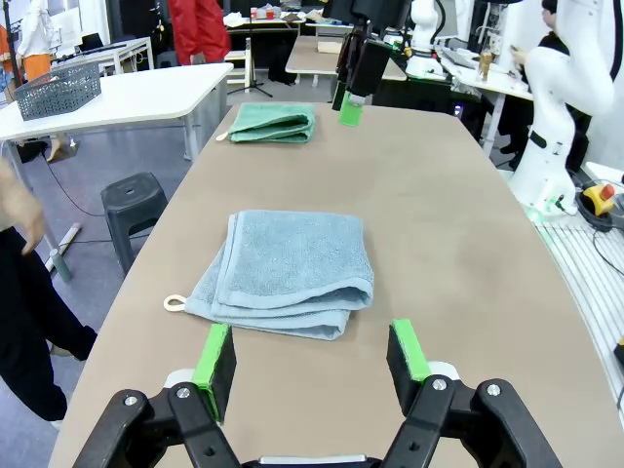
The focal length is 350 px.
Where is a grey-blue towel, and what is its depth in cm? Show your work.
Position in the image: (290, 270)
Edges: (214, 260), (373, 283)
Span in the image = sqrt((373 - 214)^2 + (283 - 260)^2) = 161 px
Physical span ≈ 19.9 cm
Depth = focal length * physical span / span in the image = 350 * 19.9 / 161 = 43.3 cm
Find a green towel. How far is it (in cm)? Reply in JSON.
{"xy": [274, 123], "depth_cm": 70.3}
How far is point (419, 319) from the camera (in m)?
0.374
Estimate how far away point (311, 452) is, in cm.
26.3
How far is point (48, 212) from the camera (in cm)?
198.5
